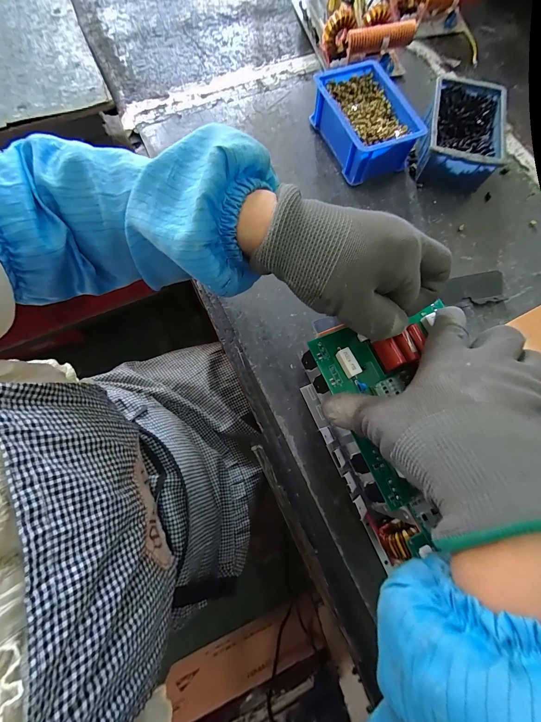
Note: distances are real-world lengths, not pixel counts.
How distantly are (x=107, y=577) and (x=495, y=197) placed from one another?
61.3cm

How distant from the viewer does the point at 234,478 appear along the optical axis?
47.1 cm

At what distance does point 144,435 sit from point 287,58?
0.620 m

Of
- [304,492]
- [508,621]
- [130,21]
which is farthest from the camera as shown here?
[130,21]

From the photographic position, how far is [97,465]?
8.27 inches

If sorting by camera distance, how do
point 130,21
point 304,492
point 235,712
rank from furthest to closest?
point 235,712 > point 130,21 > point 304,492

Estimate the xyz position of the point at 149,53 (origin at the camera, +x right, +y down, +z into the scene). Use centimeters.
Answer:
(-18.7, -47.5, 46.3)

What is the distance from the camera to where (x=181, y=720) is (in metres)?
0.650

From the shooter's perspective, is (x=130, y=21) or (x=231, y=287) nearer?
(x=231, y=287)

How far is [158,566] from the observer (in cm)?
24.3

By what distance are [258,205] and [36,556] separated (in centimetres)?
22.8

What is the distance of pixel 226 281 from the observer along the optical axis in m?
0.207

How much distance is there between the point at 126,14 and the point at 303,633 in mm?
1293

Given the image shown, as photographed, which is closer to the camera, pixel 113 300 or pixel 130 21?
pixel 130 21

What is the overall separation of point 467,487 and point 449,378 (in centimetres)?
6.2

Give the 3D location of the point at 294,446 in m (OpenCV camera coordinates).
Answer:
(0.025, 0.088, 0.311)

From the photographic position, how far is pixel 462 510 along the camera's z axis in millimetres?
123

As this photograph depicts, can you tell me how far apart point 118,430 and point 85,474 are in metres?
0.055

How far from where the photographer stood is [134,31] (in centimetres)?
47.3

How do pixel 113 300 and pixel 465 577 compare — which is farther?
pixel 113 300

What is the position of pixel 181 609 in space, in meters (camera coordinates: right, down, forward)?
(-0.100, 0.280, 0.339)

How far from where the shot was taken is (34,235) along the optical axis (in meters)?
0.197

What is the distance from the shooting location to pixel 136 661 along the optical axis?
194 mm
